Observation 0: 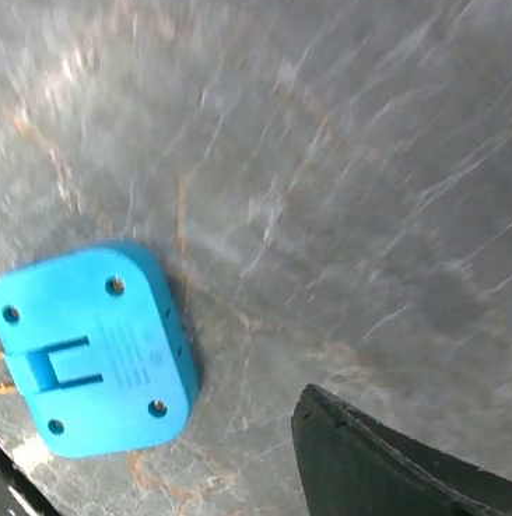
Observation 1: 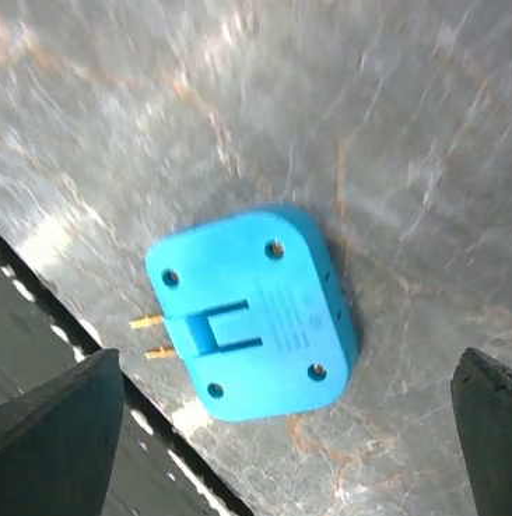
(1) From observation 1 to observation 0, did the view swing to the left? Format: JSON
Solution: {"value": "no"}
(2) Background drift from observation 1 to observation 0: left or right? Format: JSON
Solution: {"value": "left"}
